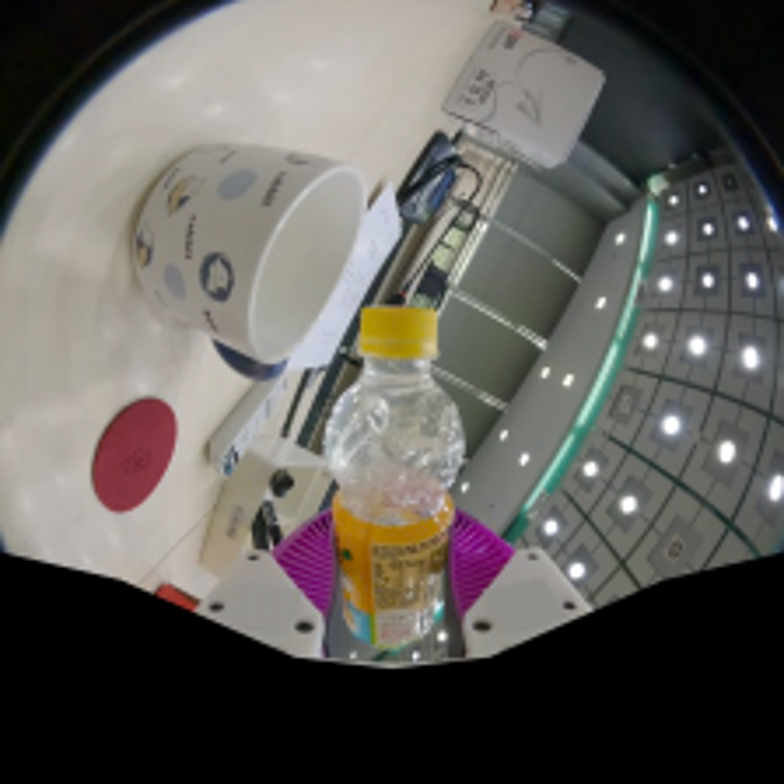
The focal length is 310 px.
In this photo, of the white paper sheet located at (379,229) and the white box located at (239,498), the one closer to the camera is the white box.
